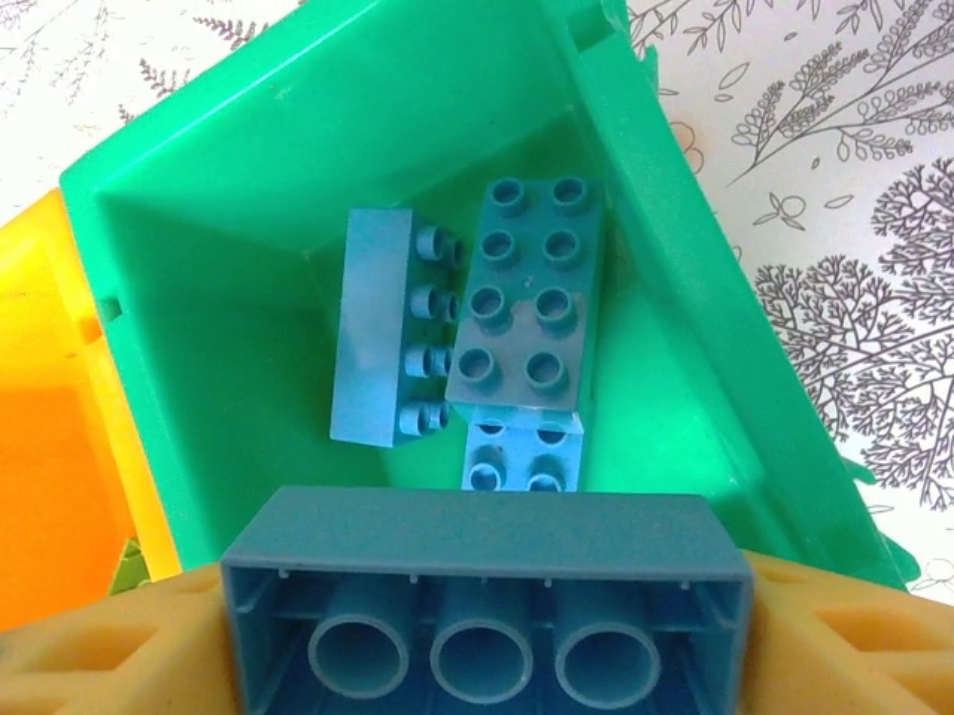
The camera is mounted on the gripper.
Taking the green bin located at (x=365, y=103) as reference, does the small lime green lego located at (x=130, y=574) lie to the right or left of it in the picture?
left
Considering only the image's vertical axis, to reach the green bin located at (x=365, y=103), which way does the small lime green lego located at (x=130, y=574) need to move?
up
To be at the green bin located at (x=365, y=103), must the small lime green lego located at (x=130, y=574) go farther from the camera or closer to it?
closer
